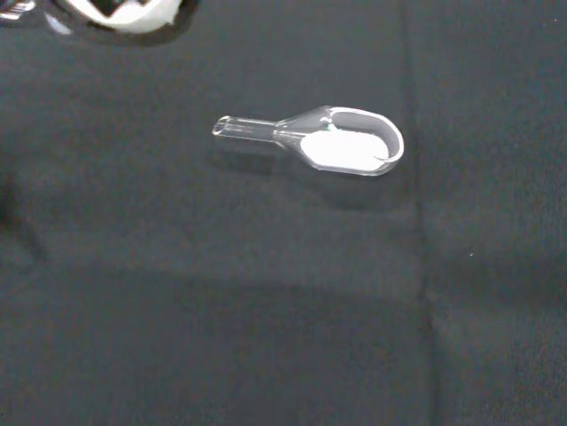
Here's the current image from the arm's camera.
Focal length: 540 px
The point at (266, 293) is 0.00 m above the tabletop.
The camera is 0.25 m above the tabletop.
